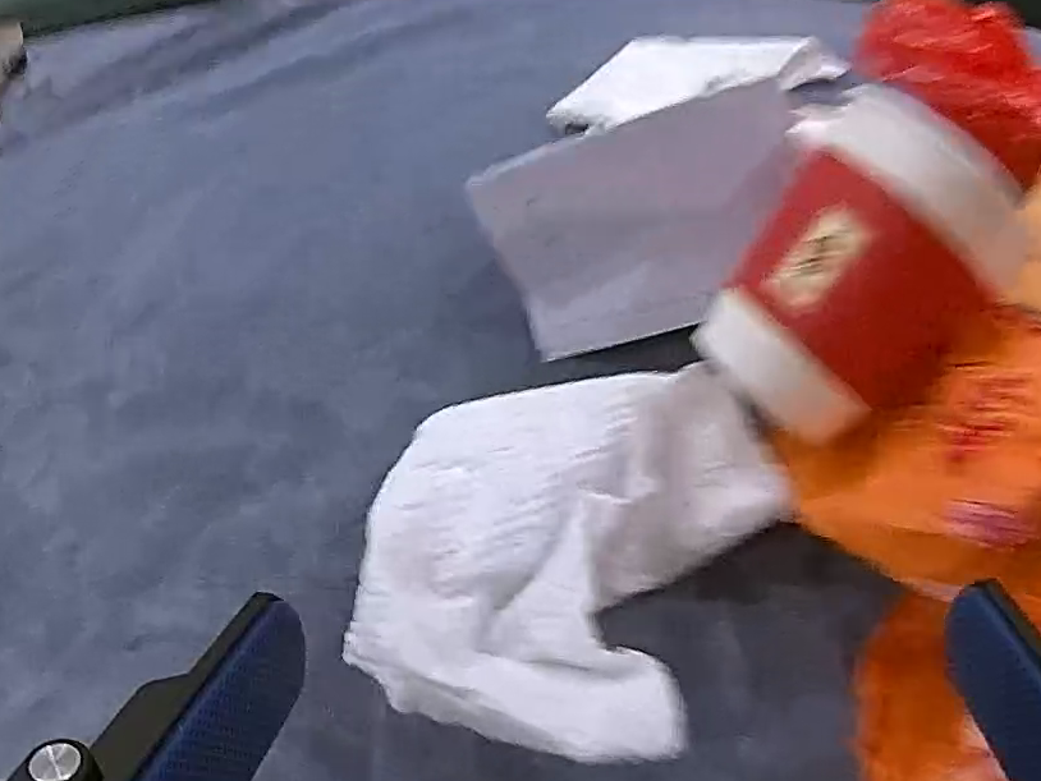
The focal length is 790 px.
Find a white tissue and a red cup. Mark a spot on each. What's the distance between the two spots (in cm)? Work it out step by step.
White tissue: pixel (521, 514), depth ≈ 20.9 cm
Red cup: pixel (897, 237), depth ≈ 19.3 cm
Offset in the image plane ≈ 12.3 cm
Depth offset = 20.9 - 19.3 = 1.6 cm
Distance = √(offset in the image plane² + depth offset²) = √(12.3² + 1.6²) = 12.4 cm
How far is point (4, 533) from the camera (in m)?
0.245
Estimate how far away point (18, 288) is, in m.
0.335
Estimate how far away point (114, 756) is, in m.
0.069
